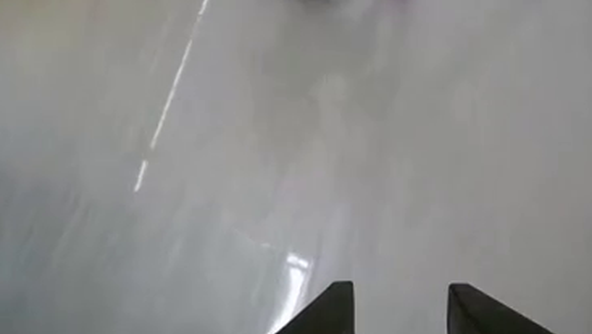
Input: Estimate how far pixel <152, 12> lies from pixel <586, 112> in the physical scene. Roughly is fine. Tell me briefly.
Output: It's about 283 mm.
Input: For pixel <586, 112> and pixel <157, 99>, which is farther from the camera? Tell me briefly.
Output: I think pixel <586, 112>.
Input: Pixel <260, 23> is how far from the camera? Roughly is fine. Tell me briefly.
Output: The depth is 310 mm.
Input: distance from camera to pixel <184, 220>? Roughly is fine. Tell me briefly.
Output: Its depth is about 266 mm.
Input: Quick one: how much further out is pixel <400, 175> than pixel <21, 273>? Roughly is fine. Tell me briefly.
Output: It's 55 mm deeper.
Input: Camera-to-pixel <152, 12> range? Roughly is fine. Tell me briefly.
Output: Depth: 297 mm.
